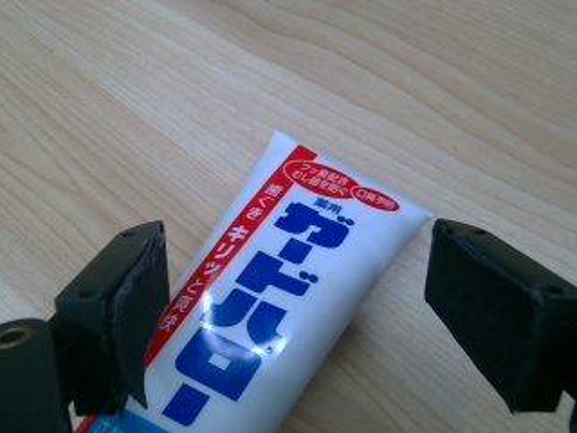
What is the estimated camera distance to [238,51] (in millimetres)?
170

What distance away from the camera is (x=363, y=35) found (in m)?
0.178

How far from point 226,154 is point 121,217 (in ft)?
0.149

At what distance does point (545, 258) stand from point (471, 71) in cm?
8.4

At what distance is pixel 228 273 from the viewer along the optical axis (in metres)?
0.105

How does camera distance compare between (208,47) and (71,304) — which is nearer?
(71,304)

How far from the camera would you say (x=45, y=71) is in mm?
160

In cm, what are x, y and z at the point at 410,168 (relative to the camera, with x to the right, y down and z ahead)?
(4.6, -1.8, 15.3)

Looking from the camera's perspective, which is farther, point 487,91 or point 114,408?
point 487,91

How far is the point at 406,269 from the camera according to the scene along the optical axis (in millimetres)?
138

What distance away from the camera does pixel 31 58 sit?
162 millimetres

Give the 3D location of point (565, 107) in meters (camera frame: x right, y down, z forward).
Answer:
(0.115, -0.045, 0.169)

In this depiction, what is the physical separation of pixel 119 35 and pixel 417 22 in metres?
0.135

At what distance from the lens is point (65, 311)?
0.192ft

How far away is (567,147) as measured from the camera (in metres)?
0.162

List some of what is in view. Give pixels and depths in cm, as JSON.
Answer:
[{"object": "tube", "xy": [280, 298], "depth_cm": 10.4}]

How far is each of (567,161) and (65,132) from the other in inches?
7.77

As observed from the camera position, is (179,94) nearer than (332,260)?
No
